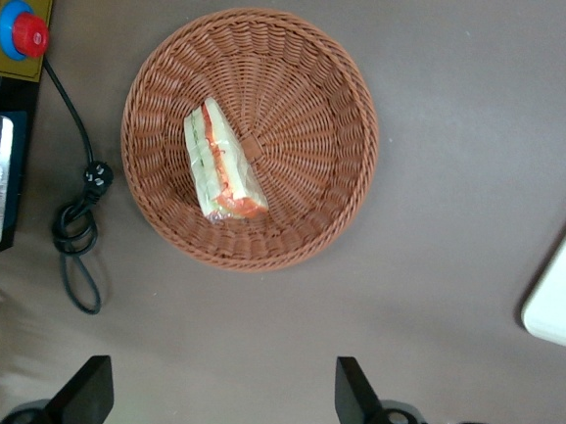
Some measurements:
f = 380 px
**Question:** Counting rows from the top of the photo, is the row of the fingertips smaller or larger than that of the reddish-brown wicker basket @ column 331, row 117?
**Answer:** larger

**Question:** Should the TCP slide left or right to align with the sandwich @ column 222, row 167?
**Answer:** left

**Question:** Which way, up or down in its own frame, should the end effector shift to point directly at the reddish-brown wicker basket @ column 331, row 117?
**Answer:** up

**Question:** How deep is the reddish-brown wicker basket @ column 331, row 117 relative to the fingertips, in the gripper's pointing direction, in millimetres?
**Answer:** 321

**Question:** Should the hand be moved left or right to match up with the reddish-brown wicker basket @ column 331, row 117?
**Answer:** right

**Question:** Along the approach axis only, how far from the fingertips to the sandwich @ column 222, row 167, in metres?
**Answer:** 0.247

